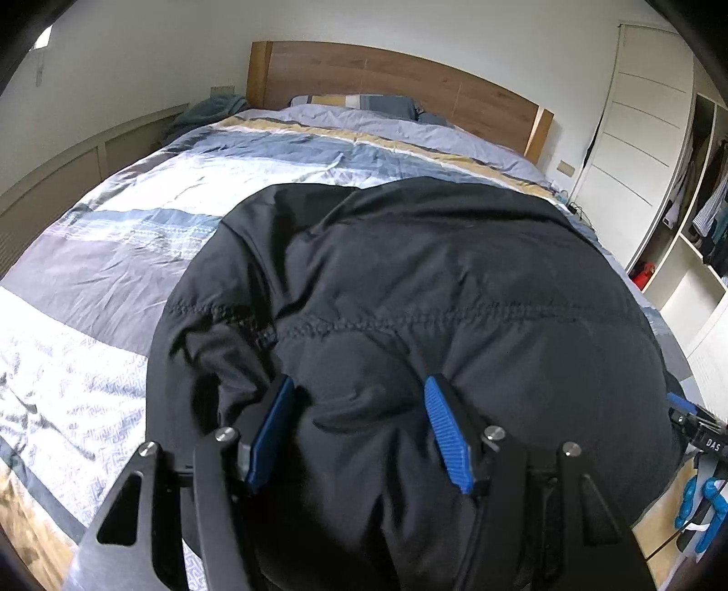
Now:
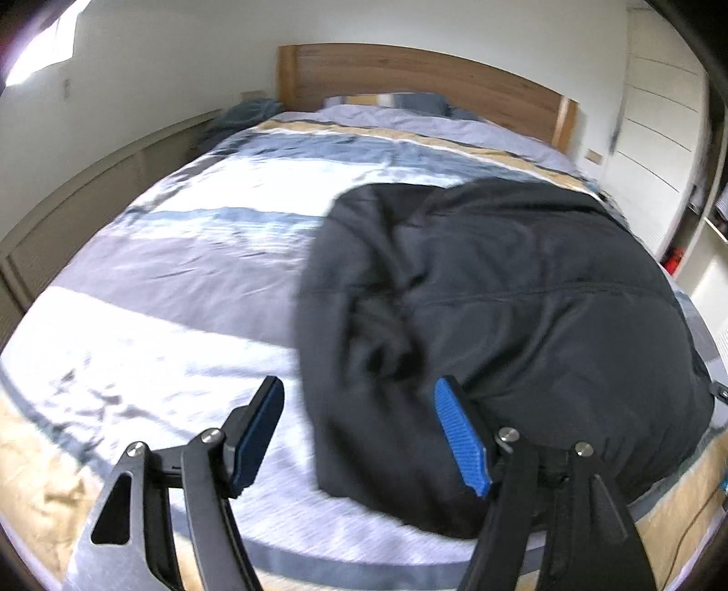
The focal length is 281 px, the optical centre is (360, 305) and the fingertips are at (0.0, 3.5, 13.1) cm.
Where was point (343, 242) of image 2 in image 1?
[224, 253]
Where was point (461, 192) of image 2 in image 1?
[378, 195]
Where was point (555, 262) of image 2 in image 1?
[476, 281]
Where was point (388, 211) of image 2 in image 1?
[289, 218]
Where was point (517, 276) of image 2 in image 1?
[416, 299]
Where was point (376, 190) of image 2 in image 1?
[278, 192]
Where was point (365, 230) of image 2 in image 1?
[251, 239]
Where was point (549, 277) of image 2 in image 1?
[465, 301]
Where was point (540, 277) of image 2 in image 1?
[451, 300]
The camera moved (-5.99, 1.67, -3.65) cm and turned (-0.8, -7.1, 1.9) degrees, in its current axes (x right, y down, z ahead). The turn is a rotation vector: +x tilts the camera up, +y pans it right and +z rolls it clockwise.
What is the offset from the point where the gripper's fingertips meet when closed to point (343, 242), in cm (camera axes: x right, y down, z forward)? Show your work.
Same point in image 1: (224, 253)
Lens distortion: too large to triangulate
Depth ~ 21.5 cm
Right of the camera = (x - centre x) * depth / focal length = (343 - 360) * 21.5 / 281 = -1.3 cm
Down from the camera = (y - centre y) * depth / focal length = (242 - 305) * 21.5 / 281 = -4.8 cm
Offset = (right, down, depth) - fingertips = (-1.3, -4.8, 21.5) - (0.0, 3.5, 13.1) = (-1.3, -8.3, 8.4) cm
Is that point where the fingertips would close? no
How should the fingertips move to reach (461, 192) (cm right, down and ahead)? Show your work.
Same point in image 1: (378, 195)
Lens distortion: too large to triangulate
Depth ~ 24.7 cm
Right of the camera ~ 9.9 cm
Down from the camera ~ -11.0 cm
Offset = (right, down, depth) - fingertips = (9.9, -11.0, 24.7) - (0.0, 3.5, 13.1) = (9.9, -14.5, 11.6) cm
Is that point where the fingertips would close? no
